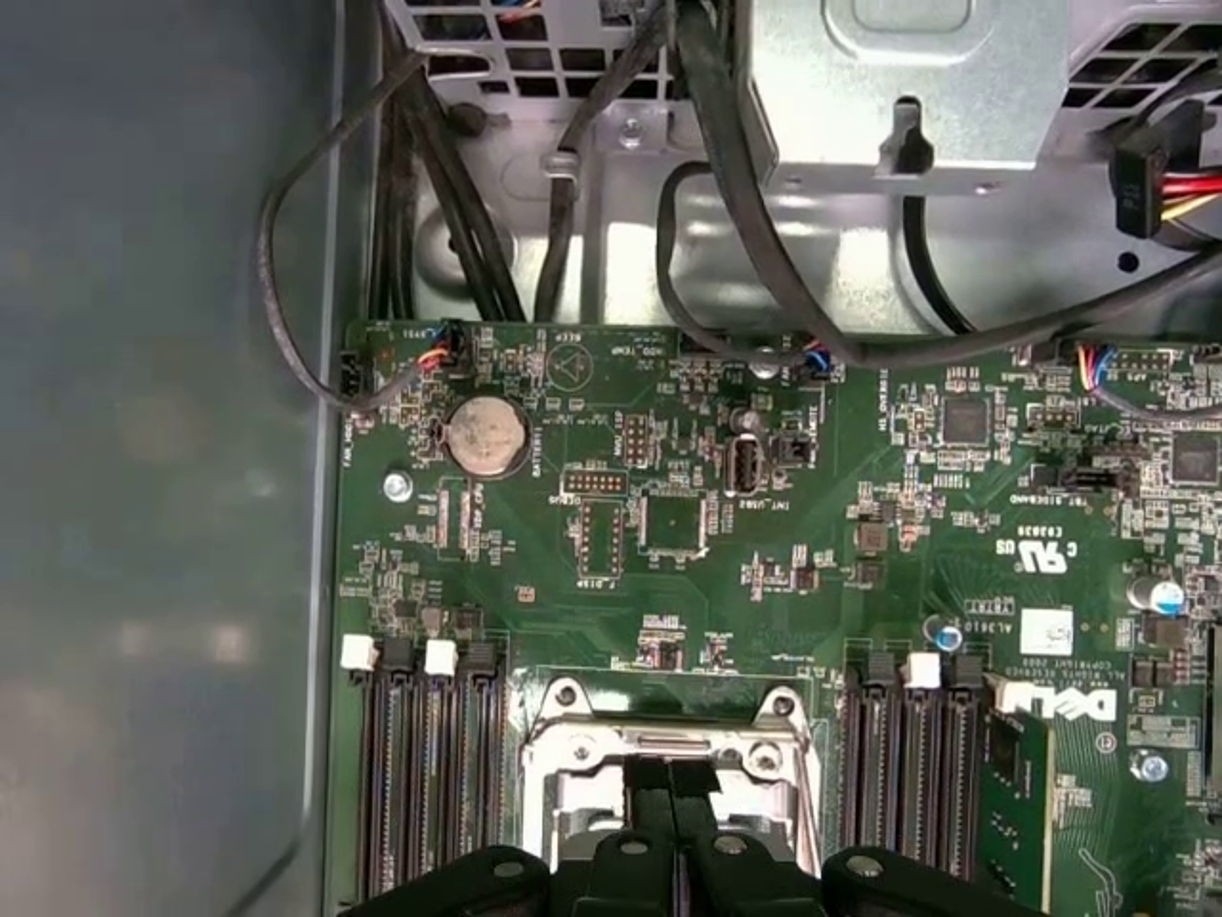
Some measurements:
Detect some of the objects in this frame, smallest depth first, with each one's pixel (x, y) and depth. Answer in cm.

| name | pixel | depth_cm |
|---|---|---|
| silver screw | [863, 866] | 10.0 |
| silver screw | [732, 845] | 10.9 |
| black cable | [713, 96] | 12.3 |
| black cable | [650, 39] | 16.7 |
| black memory slot | [963, 713] | 18.5 |
| black memory slot | [923, 719] | 18.8 |
| silver screw | [1152, 767] | 18.9 |
| black memory slot | [881, 746] | 19.0 |
| black memory slot | [852, 726] | 19.1 |
| green motherboard | [986, 593] | 19.2 |
| black memory slot | [415, 824] | 19.5 |
| silver screw | [398, 488] | 19.7 |
| black cable | [913, 209] | 19.9 |
| black cable | [422, 104] | 20.1 |
| silver screw | [631, 136] | 20.9 |

